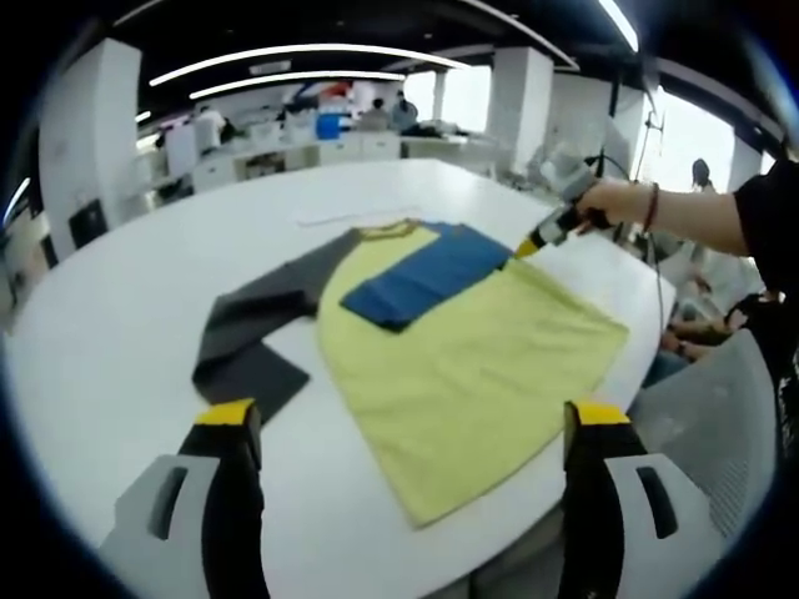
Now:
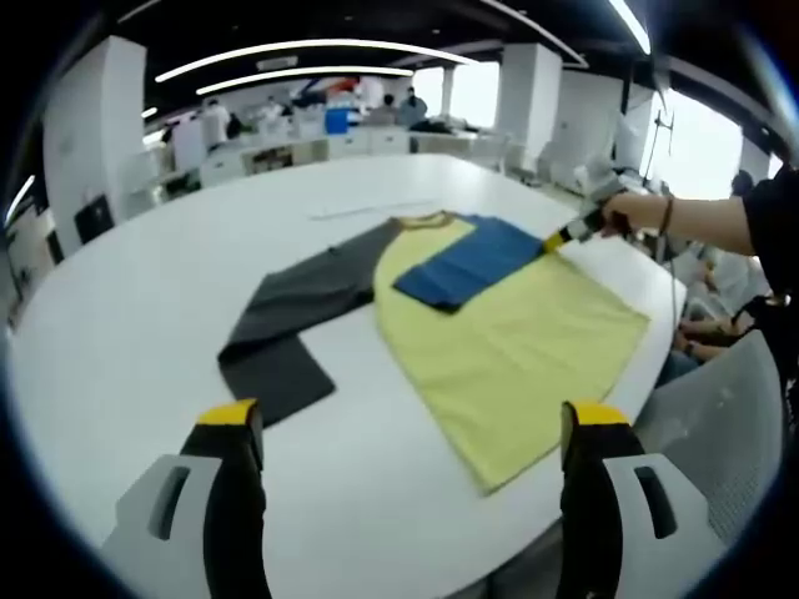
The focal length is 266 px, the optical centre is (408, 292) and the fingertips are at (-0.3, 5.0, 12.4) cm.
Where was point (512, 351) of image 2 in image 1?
[464, 372]
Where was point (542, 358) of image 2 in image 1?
[498, 381]
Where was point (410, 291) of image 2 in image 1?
[356, 309]
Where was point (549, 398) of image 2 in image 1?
[504, 425]
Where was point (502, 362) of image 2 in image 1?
[451, 386]
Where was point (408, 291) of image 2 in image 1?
[355, 309]
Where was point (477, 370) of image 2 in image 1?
[422, 395]
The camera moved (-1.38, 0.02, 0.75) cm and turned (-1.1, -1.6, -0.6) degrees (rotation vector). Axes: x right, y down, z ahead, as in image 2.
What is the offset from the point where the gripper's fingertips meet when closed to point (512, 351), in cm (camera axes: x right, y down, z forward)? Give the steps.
In image 1: (464, 372)
Lens distortion: too large to triangulate
Depth by eye ≈ 25.8 cm
Right of the camera ≈ 10.8 cm
Down from the camera ≈ 6.1 cm
From the fingertips = (right, down, depth) - fingertips = (10.8, 6.1, 25.8) - (-0.3, 5.0, 12.4) = (11.1, 1.1, 13.4) cm
Would closing now pinch that exact spot? no
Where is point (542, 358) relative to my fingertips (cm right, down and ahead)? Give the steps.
In image 1: (498, 381)
Lens distortion: too large to triangulate
Depth by eye ≈ 25.0 cm
Right of the camera ≈ 14.2 cm
Down from the camera ≈ 7.0 cm
From the fingertips = (right, down, depth) - fingertips = (14.2, 7.0, 25.0) - (-0.3, 5.0, 12.4) = (14.5, 2.0, 12.6) cm
Would closing now pinch that exact spot? no
